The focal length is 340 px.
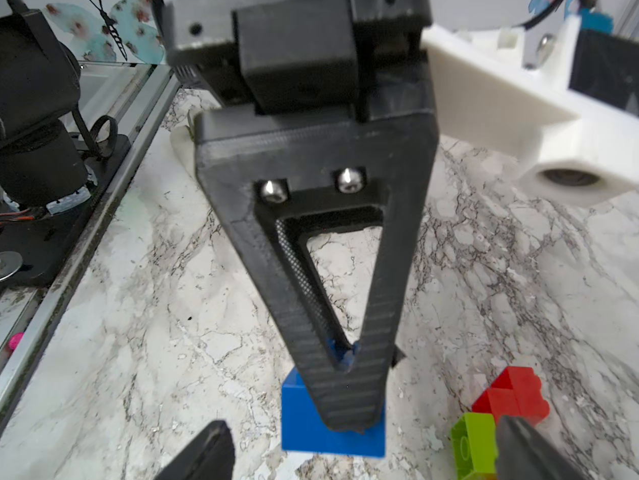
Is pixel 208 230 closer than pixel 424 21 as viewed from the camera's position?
No

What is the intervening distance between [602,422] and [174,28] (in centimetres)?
33.6

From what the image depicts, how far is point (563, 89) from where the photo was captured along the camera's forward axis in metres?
0.092

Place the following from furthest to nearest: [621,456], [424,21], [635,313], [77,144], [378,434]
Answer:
1. [77,144]
2. [635,313]
3. [621,456]
4. [378,434]
5. [424,21]

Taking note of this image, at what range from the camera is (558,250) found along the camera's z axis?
13.70 inches

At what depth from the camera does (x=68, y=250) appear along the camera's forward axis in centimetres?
32.3

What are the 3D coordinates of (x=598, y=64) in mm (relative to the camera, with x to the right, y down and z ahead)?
(82, -48, 92)

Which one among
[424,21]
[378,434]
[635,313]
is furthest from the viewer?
[635,313]

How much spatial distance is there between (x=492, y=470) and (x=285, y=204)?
195 millimetres

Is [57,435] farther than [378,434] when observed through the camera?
Yes

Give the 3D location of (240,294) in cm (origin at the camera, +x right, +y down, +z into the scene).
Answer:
(-6.6, 4.4, 30.4)

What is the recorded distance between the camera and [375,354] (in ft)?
0.301

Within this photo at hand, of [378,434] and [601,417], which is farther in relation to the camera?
[601,417]

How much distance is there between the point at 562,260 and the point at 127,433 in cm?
41.1

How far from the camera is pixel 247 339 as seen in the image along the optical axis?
276 mm

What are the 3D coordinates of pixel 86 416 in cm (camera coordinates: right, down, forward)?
(-15.0, 10.8, 23.9)

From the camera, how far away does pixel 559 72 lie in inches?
3.68

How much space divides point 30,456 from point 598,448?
373 mm

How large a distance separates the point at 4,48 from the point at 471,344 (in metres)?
0.399

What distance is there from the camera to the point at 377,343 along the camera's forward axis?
0.300 feet

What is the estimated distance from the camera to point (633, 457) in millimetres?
216

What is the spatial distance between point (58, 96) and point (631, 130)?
36.6 cm

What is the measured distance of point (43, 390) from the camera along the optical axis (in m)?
0.251
